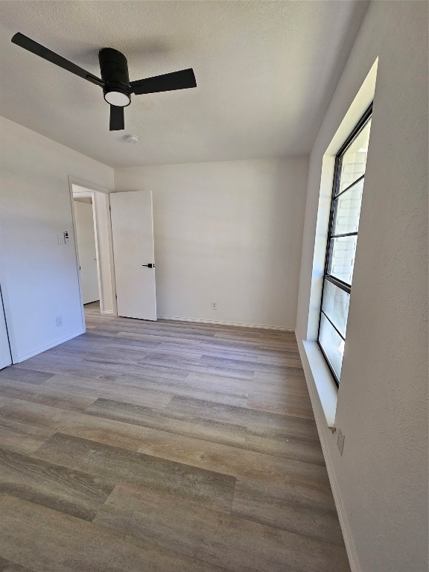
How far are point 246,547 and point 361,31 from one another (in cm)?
264

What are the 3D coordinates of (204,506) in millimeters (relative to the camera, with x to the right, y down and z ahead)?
(-52, 1149, 1144)

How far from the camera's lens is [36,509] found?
44.4 inches

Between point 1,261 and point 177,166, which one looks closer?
point 1,261

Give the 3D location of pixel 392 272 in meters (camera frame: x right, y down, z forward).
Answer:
(0.62, -0.05, 0.77)

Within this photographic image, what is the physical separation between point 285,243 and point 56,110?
302cm

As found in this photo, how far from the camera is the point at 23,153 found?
2439mm

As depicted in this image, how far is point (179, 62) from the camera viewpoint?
1.52 metres

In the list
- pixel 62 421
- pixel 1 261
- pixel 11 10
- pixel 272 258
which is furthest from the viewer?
pixel 272 258

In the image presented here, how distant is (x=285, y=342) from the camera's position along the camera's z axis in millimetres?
3074

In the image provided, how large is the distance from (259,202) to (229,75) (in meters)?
1.81

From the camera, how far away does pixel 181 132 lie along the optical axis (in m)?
2.44

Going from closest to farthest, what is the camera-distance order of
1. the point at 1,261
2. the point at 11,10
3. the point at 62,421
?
the point at 11,10
the point at 62,421
the point at 1,261

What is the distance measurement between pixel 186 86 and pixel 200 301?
2.83 m

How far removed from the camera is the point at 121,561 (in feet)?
3.09

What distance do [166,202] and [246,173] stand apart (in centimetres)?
135

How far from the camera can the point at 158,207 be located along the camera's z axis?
3.67 metres

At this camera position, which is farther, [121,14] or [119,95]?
[119,95]

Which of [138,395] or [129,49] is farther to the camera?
[138,395]

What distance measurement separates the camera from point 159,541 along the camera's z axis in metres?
1.01

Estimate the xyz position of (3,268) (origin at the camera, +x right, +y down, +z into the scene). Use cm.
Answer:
(-224, -19, 233)

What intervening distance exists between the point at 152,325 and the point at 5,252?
2.06 meters

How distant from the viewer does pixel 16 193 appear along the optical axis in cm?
240
